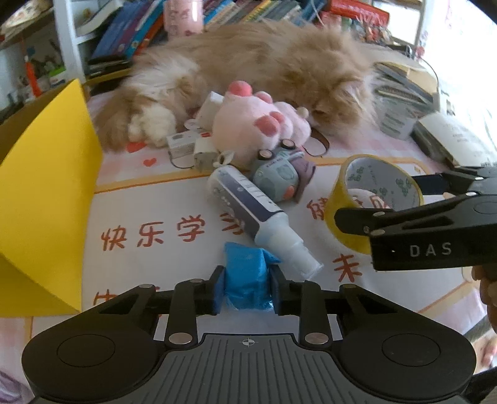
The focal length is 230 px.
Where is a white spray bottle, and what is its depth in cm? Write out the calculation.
Location: (248, 205)
Edges: (249, 236), (281, 208)
Span in pixels = √((281 − 249)² + (236 − 208)²) = 43 px
Physical span ≈ 3.1 cm
Depth = focal length × physical span / span in pixels = 230 × 3.1 / 43 = 16.6 cm
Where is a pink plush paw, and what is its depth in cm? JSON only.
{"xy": [257, 121], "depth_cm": 18.6}
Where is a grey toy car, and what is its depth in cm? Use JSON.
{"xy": [276, 177], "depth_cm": 19.0}
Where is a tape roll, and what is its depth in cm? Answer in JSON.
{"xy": [349, 239], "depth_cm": 15.6}
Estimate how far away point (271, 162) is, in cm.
19.3
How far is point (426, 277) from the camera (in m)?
0.17
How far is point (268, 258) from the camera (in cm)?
14.8
